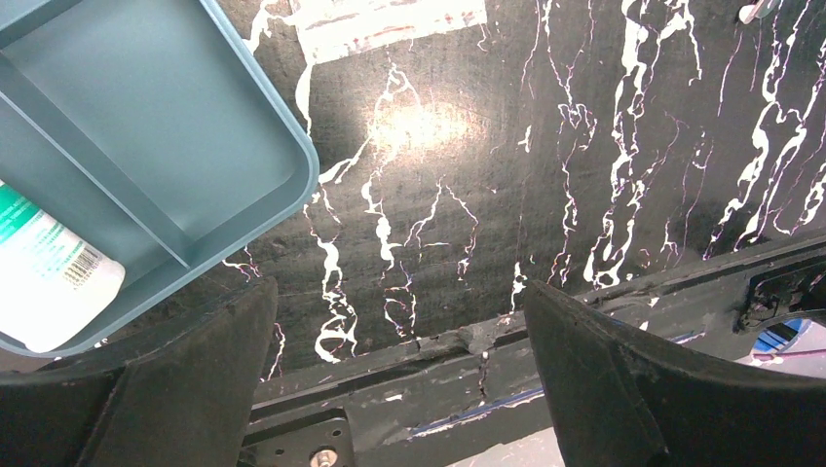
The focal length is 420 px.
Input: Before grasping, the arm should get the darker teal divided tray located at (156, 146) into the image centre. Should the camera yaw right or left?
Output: Left
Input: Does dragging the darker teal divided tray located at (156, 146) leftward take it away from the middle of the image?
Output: Yes
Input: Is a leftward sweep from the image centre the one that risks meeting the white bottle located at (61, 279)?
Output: Yes
